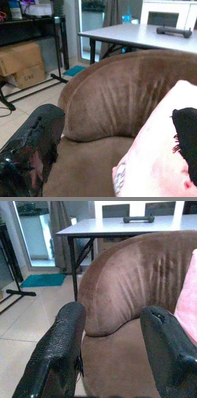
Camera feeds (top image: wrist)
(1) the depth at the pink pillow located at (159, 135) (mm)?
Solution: Roughly 374 millimetres
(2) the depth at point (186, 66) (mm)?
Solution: Roughly 594 millimetres
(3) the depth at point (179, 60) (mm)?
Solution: Roughly 614 millimetres
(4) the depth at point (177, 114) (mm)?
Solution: Roughly 99 millimetres
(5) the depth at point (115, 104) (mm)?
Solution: Roughly 664 millimetres
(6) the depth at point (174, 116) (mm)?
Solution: Roughly 102 millimetres
